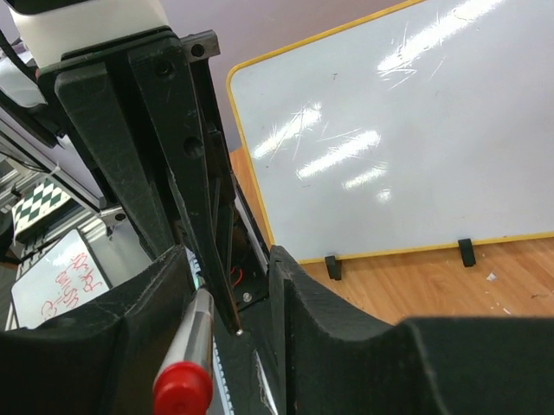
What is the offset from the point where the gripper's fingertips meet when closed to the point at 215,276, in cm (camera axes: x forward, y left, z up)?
(0.8, 0.6, -1.0)

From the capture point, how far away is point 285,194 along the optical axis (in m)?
0.502

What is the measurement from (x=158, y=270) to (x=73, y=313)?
0.034m

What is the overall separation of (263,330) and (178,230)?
386 millimetres

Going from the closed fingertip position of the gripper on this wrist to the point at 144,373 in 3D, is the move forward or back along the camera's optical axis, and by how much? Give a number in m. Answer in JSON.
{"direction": "back", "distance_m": 0.067}

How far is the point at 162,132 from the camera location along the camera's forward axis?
149mm

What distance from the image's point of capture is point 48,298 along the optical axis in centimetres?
73.9

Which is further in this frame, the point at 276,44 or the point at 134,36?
the point at 276,44

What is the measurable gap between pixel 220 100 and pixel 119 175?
25.35 inches

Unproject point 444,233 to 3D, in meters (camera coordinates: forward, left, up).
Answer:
(0.457, -0.196, -0.030)

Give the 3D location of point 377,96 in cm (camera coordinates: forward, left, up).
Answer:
(43.1, -11.3, 12.6)

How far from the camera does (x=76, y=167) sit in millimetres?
733

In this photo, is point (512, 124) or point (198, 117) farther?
point (512, 124)

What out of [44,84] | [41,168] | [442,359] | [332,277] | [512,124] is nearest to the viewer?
[442,359]

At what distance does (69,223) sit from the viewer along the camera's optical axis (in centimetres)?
89.4

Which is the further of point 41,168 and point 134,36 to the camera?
point 41,168

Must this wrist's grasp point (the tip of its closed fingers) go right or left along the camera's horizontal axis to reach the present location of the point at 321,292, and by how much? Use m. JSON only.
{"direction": "right", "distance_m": 0.031}

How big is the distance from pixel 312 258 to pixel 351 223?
7.6 centimetres

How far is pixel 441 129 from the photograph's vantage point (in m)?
0.423

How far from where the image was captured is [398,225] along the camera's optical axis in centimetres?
47.0

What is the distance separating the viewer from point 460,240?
45.2 centimetres

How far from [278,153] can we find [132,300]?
1.354ft

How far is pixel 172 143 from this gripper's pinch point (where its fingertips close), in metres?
0.051

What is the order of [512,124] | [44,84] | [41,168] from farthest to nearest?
[41,168], [512,124], [44,84]

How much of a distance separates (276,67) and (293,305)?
413mm

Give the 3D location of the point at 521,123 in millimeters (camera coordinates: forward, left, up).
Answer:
(400, -248, 86)

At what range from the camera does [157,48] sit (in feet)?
0.459
